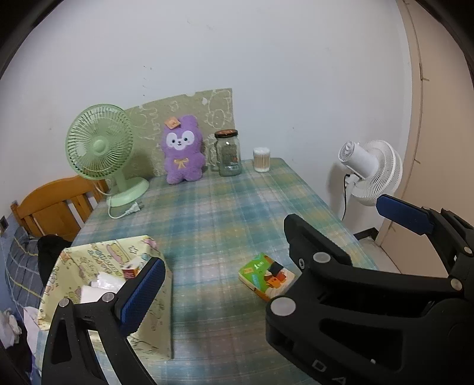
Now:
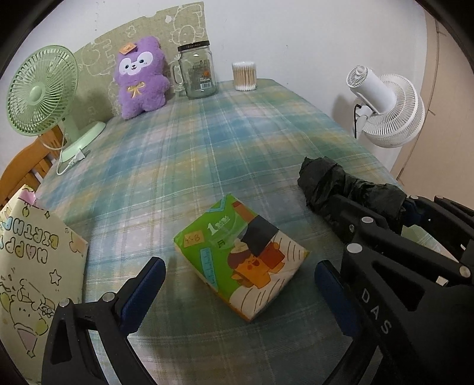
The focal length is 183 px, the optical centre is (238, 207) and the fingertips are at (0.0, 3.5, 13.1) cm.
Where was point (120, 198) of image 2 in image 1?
[191, 249]
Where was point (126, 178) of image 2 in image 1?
[191, 236]
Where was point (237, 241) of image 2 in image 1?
[267, 271]
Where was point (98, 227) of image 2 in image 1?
[177, 264]
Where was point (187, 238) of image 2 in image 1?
[245, 270]
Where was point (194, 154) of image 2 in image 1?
[235, 226]
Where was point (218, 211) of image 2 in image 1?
[257, 259]
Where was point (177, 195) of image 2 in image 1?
[231, 251]
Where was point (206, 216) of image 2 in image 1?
[252, 261]
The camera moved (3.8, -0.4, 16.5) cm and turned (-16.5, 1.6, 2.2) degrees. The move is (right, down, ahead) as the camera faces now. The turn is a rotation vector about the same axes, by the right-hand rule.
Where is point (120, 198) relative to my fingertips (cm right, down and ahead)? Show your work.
Match in image 1: (191, 249)
Lens distortion: too large to triangulate
Estimated depth ≈ 18.1 cm
Right of the camera ≈ -13.8 cm
Down from the camera ≈ -1.0 cm
From the fingertips = (right, down, depth) − fingertips = (-13.8, -1.0, 18.1) − (0.0, 3.5, 13.1) = (-13.8, -4.5, 5.0) cm
Is that point where the fingertips would close? no
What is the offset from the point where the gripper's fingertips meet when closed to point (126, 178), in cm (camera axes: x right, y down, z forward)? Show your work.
Match in image 1: (191, 236)
Lens distortion: too large to triangulate
Estimated depth ≈ 20.3 cm
Right of the camera ≈ -14.6 cm
Down from the camera ≈ -3.7 cm
From the fingertips = (right, down, depth) − fingertips = (-14.6, -3.7, 20.3) − (0.0, 3.5, 13.1) = (-14.6, -7.2, 7.2) cm
Is that point where the fingertips would close? no
